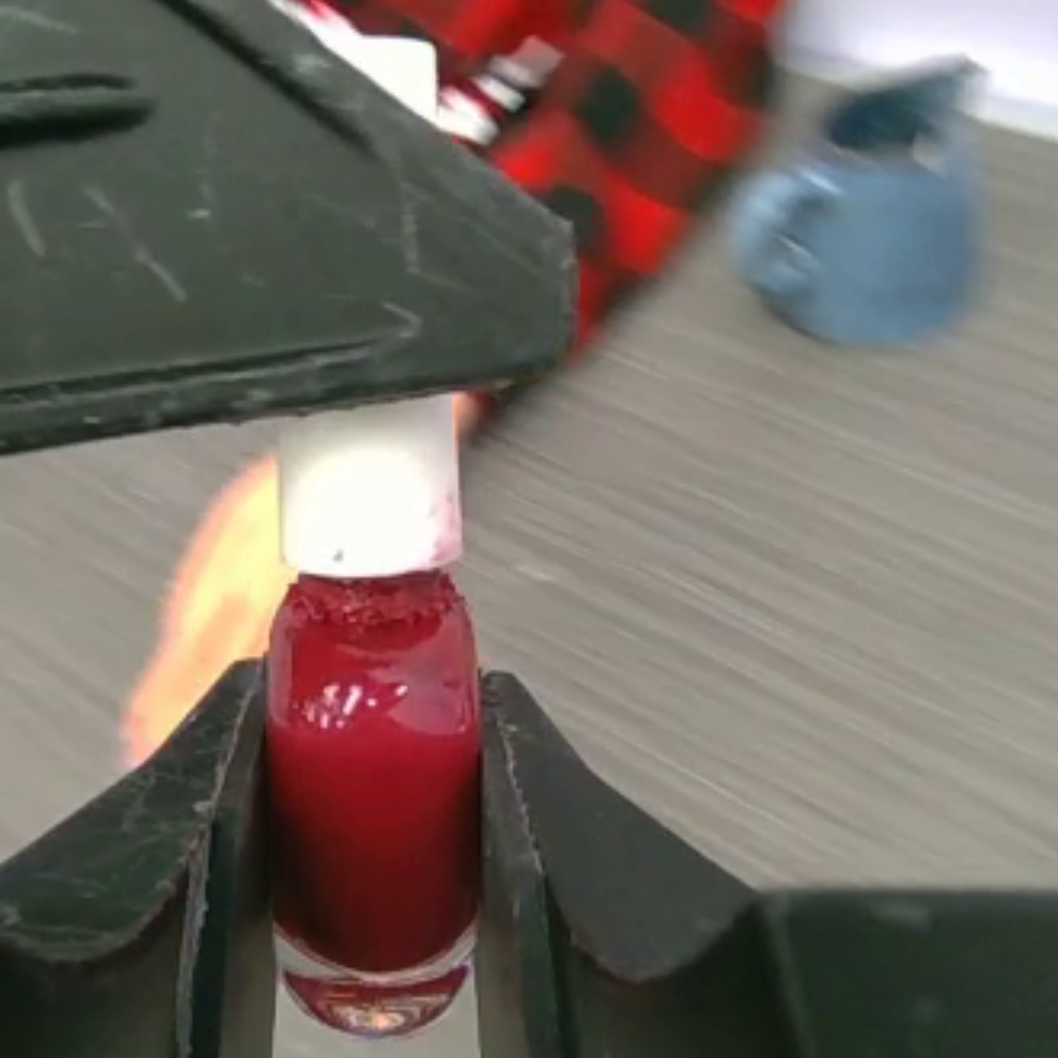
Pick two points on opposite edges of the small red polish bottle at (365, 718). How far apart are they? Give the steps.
Actual size ≈ 1.9 cm
Opposite edges: (267, 718), (479, 718)
Size in pixels = 479 - 267 = 212 px
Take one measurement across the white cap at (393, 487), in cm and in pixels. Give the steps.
Actual size ≈ 1.5 cm
Opposite edges: (279, 494), (455, 484)
Size in pixels = √((455 - 279)² + (494 - 484)²) = 176 px
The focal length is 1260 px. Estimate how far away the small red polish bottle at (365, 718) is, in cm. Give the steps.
Depth = focal length · actual size / size in pixels = 1260 · 1.9 / 212 = 11.3 cm
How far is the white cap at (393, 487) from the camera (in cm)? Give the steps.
Depth = focal length · actual size / size in pixels = 1260 · 1.5 / 176 = 10.7 cm
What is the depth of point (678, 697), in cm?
46.5
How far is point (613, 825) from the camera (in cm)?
9.6
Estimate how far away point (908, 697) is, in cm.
44.6
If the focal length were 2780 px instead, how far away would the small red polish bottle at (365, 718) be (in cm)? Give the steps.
Depth = focal length · actual size / size in pixels = 2780 · 1.9 / 212 = 24.9 cm
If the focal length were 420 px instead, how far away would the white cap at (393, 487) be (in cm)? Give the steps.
Depth = focal length · actual size / size in pixels = 420 · 1.5 / 176 = 3.6 cm
